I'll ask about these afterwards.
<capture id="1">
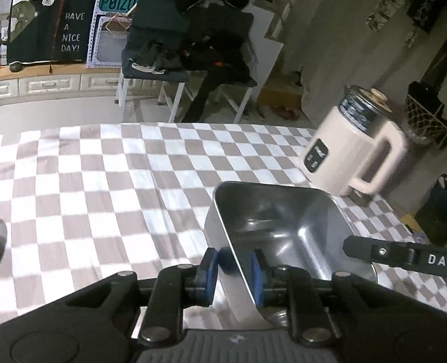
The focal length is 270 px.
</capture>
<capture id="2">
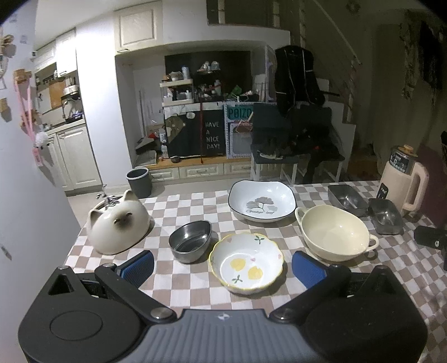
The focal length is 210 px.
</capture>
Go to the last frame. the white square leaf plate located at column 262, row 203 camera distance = 63.7 cm
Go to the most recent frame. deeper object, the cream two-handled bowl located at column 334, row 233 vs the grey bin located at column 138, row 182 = the grey bin
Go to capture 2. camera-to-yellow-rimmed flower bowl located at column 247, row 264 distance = 43.9 cm
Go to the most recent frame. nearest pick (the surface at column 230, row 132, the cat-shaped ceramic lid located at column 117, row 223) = the cat-shaped ceramic lid located at column 117, row 223
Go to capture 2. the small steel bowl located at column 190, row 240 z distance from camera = 50.2 cm
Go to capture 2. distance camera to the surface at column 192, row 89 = 187.3 cm
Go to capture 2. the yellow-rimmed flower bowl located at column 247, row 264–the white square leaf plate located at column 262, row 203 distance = 24.8 cm
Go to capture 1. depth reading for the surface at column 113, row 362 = 4.8 cm
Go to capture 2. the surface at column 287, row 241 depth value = 49.8 cm
